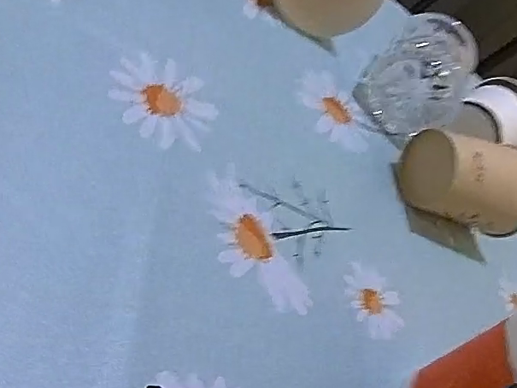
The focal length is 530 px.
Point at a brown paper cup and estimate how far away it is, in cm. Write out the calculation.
Pixel: (475, 183)
Edge pixels: (458, 221), (481, 139)
Apparent size = √((481 - 458)² + (221 - 139)²) = 85 px
True size ≈ 5.5 cm
Distance from the camera = focal length · true size / apparent size = 530 · 5.5 / 85 = 34.3 cm
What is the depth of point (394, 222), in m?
0.321
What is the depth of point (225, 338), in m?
0.198
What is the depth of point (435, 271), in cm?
33.3
